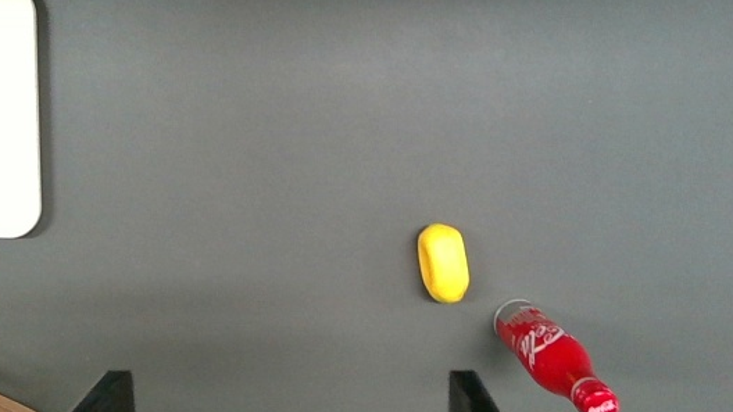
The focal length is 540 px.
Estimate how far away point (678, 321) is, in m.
0.578
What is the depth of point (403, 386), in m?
0.585
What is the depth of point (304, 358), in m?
0.581
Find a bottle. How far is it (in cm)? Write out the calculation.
Pixel: (555, 361)
Edges: (537, 382), (578, 341)
Apparent size = √((578 − 537)² + (382 − 341)²) = 58 px
Real size ≈ 5.1 cm
Distance from the camera = focal length × real size / apparent size = 540 × 5.1 / 58 = 47.5 cm
